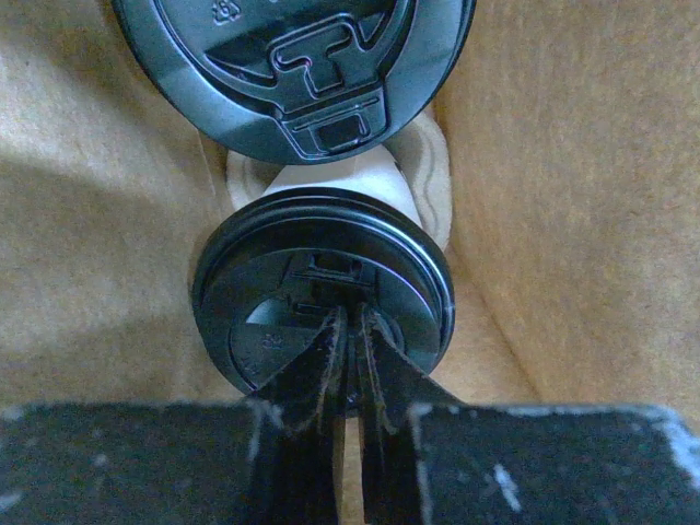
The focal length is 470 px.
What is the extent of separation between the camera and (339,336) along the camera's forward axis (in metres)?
0.118

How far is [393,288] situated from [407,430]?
0.118 m

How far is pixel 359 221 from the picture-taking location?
6.10 inches

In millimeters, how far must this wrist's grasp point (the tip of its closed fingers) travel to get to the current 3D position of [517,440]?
118

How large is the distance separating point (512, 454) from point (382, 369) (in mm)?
64

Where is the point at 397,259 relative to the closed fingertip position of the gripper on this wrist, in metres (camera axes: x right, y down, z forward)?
(0.015, -0.018, 0.003)

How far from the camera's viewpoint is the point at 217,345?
0.173 meters

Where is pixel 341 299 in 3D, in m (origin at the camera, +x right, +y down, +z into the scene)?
(-0.003, 0.012, 0.157)

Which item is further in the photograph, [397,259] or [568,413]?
[397,259]

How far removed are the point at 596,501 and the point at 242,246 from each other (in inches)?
5.45

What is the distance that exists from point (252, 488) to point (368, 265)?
0.120 m

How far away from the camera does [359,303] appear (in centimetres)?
15.2

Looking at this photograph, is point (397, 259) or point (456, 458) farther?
point (397, 259)

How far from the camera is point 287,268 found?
15.3cm

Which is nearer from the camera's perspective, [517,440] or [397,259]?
[517,440]

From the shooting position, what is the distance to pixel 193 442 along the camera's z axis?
3.3 cm

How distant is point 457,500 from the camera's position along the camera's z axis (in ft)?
0.098

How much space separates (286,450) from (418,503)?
1.4cm

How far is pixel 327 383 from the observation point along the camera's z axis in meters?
0.087

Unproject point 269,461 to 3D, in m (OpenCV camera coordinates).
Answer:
(-0.006, 0.014, 0.034)

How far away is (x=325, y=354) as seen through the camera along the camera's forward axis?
103 mm

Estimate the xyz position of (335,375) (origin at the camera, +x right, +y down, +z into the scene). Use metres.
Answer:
(-0.003, 0.022, 0.092)
